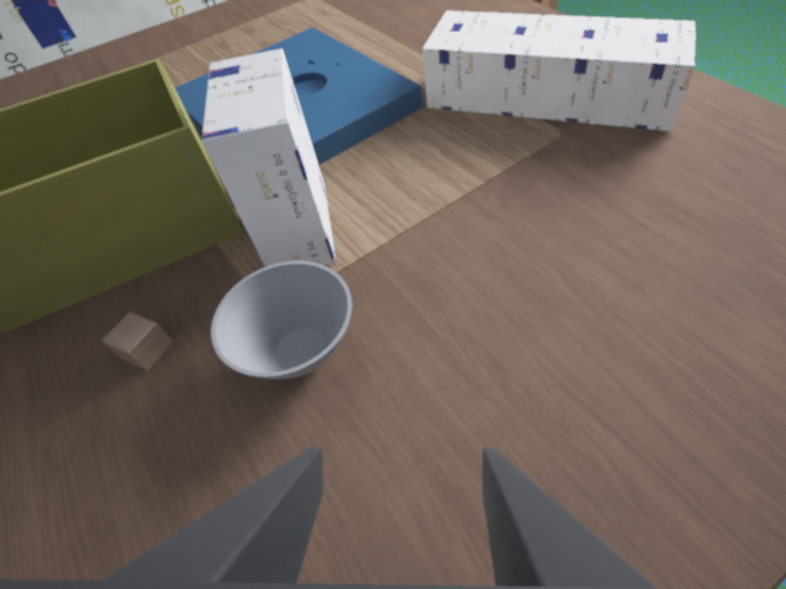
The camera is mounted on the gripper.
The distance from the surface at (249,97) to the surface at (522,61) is 10.0 inches.
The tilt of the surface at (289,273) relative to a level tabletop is 68°.
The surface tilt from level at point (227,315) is 68°.
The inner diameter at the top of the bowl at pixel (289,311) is 3.3 inches.
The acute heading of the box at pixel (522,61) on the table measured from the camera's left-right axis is 20°.
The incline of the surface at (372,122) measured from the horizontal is 90°.
